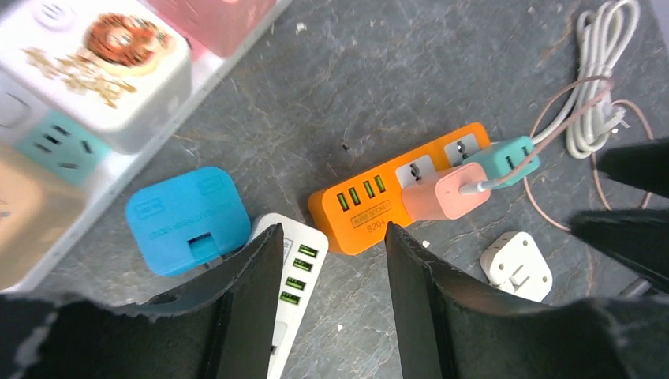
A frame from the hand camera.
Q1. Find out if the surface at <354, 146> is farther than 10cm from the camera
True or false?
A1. true

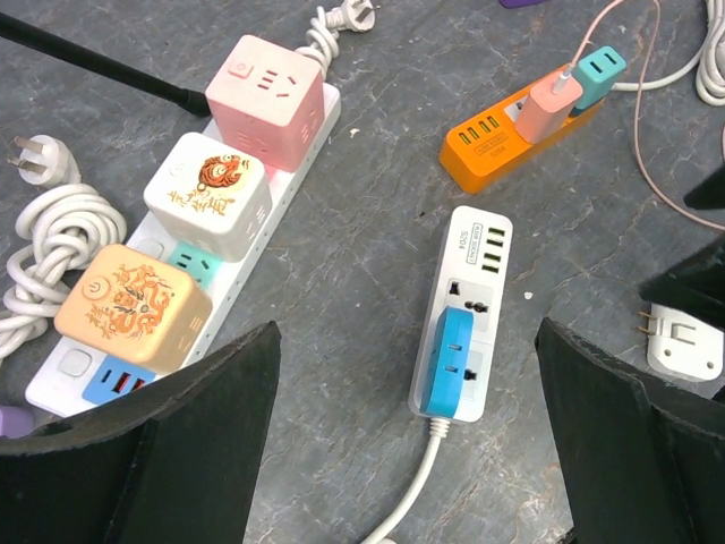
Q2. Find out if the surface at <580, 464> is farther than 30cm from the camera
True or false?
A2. false

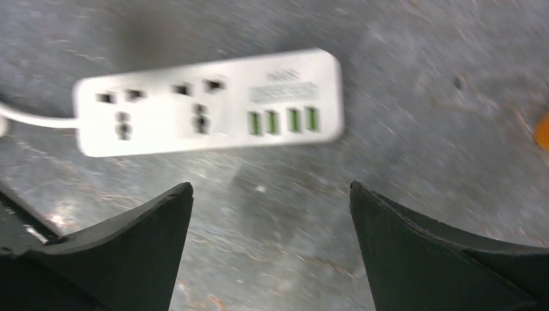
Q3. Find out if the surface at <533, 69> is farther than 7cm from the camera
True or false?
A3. true

